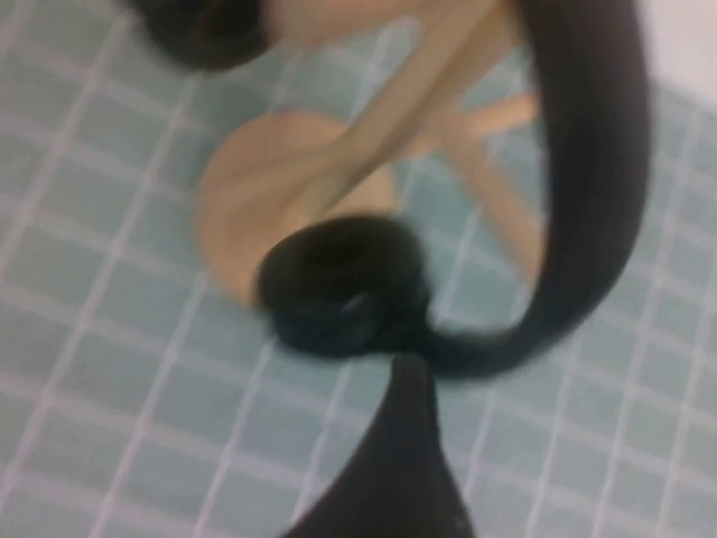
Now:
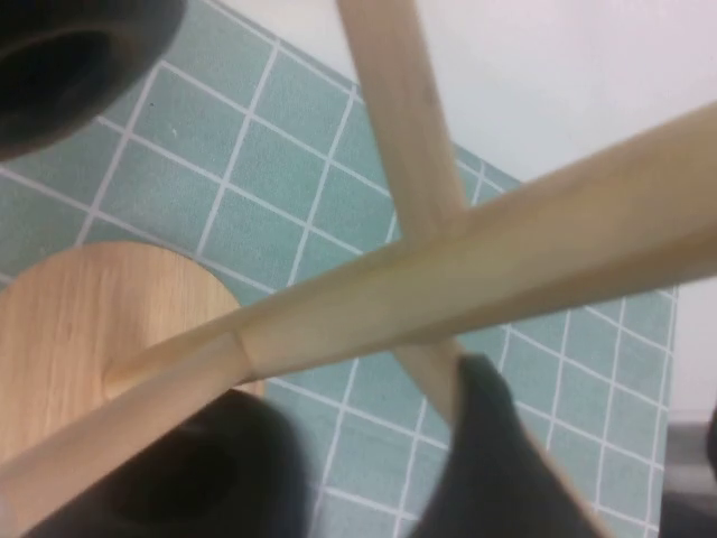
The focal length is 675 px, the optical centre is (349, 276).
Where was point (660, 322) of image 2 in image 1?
out of view
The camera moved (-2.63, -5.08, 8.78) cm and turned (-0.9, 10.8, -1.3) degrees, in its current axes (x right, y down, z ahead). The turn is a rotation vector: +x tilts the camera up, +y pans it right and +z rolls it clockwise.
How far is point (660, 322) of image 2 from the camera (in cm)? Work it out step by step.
In image 1: out of view, so can't triangulate
Depth ≈ 50.5 cm
